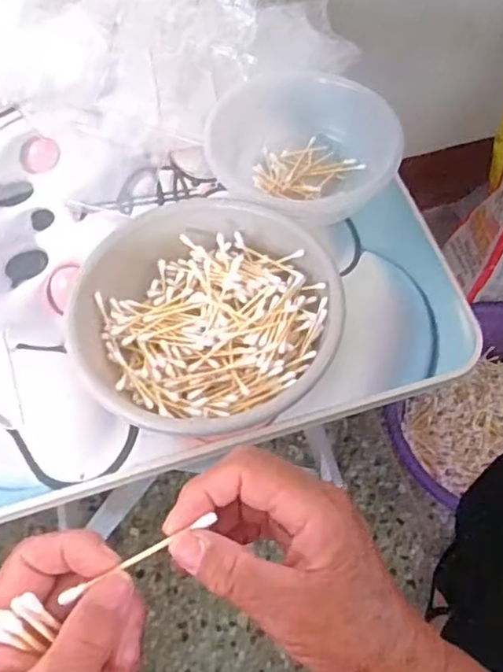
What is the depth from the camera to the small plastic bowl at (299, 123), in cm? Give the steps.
Edge pixels: (203, 149), (403, 149)
Real span parallel to the image plane ≈ 18.2 cm
Apparent span = 403 - 203 = 200 px
Focal length ≈ 610 px
Distance = focal length × real span / apparent span = 610 × 18.2 / 200 = 55.5 cm
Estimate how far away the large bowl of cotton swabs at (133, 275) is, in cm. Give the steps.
Edge pixels: (67, 315), (345, 315)
Real span parallel to the image plane ≈ 21.0 cm
Apparent span = 345 - 67 = 278 px
Distance = focal length × real span / apparent span = 610 × 21.0 / 278 = 46.1 cm
